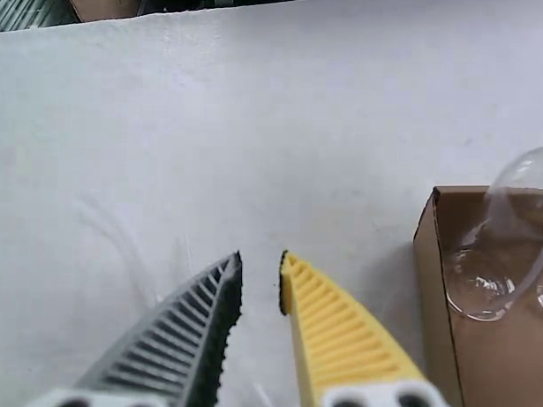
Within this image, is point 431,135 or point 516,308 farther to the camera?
point 431,135

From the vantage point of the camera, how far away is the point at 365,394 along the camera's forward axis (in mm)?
80

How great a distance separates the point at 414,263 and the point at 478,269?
0.112 ft

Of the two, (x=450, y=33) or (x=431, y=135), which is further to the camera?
(x=450, y=33)

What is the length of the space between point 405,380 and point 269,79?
0.320 metres

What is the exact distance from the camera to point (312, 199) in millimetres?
273

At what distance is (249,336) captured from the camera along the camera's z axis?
0.711 feet

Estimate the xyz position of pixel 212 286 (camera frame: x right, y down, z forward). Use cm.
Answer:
(-1.7, 2.4, 11.6)

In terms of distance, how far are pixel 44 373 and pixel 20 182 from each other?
0.523 ft

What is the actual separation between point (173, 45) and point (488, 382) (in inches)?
15.50

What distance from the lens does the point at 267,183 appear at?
0.285m

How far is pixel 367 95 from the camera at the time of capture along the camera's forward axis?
0.338 m

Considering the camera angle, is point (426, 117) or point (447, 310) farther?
point (426, 117)

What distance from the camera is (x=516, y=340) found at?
0.203 meters

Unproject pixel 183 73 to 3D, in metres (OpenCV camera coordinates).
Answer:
(-0.084, -0.124, 0.381)

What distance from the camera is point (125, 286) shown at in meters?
0.242

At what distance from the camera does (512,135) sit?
295mm
